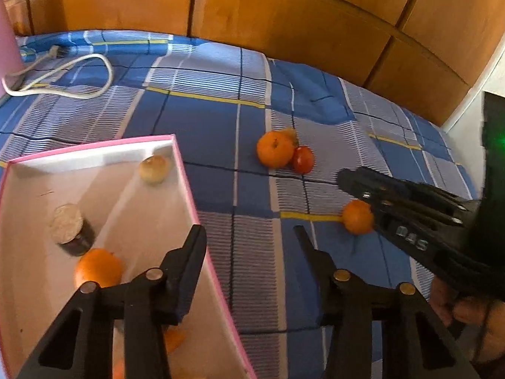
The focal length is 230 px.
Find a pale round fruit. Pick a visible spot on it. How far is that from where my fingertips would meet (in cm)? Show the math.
Where the fingertips would meet: at (246, 229), depth ≈ 13.1 cm
Pale round fruit: at (154, 168), depth ≈ 18.7 cm
Ahead = object depth - fingertip depth = 18.7 - 13.1 = 5.6 cm
Right of the fingertips ≈ -8.0 cm
Down from the fingertips ≈ -3.6 cm
Distance = √(ahead² + right² + down²) = √(5.6² + (-8.0)² + (-3.6)²) = 10.4 cm
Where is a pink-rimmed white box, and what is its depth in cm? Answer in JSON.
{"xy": [184, 179], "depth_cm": 17.7}
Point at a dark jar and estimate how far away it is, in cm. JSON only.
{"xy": [72, 229], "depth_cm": 12.6}
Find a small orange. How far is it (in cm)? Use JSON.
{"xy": [358, 216], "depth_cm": 20.3}
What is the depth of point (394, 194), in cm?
12.8
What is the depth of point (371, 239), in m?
0.220
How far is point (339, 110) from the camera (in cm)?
31.9
